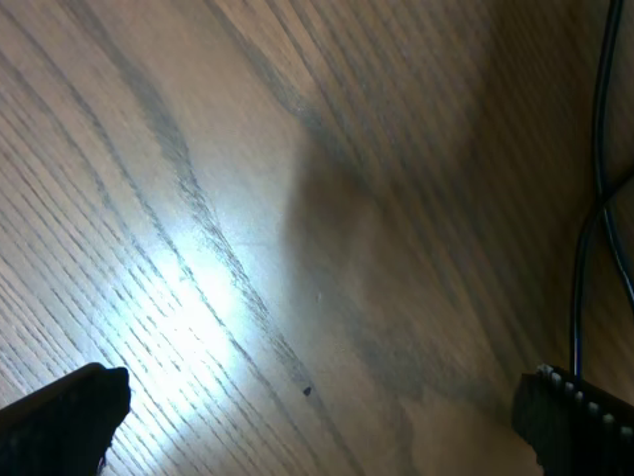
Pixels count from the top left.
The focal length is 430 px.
Question: Depth estimate for the surface at 78,171, please. A rough figure will do. Tell me briefly.
Answer: Looks like 18 cm.

Question: how far between the surface at 503,328 and the surface at 78,171
A rough figure will do. Answer in a sentence.
Answer: My estimate is 19 cm.

Question: How far does the camera sit from the surface at 258,273? A rough figure will do. Tell me briefly.
Answer: Depth: 18 cm.

Question: I'd like the distance from the camera to the surface at 470,21. A rough figure will do. Tell me briefly.
Answer: Close to 16 cm.

Question: How far off is the surface at 497,103 from whoever took this picture? A rough figure will do. Answer in a sentence.
Answer: It's 17 cm away.

